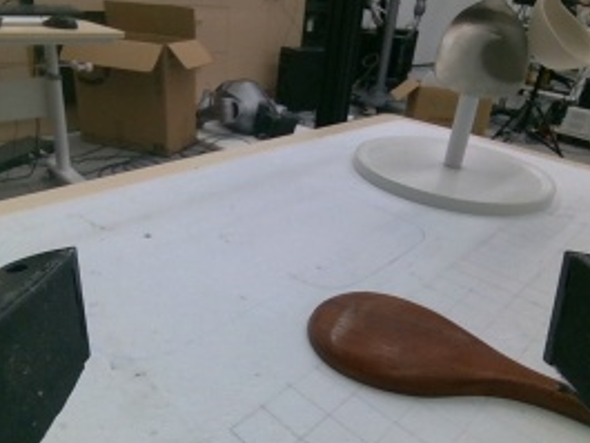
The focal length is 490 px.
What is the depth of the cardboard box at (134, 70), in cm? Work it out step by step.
Real span ≈ 67.9 cm
Edge pixels: (125, 147), (143, 5)
Span in the image = √((143 - 125)² + (147 - 5)²) = 143 px
Depth = focal length × real span / span in the image = 490 × 67.9 / 143 = 232.7 cm
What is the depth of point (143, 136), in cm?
234.2
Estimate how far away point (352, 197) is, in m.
0.451
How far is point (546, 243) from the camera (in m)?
0.398
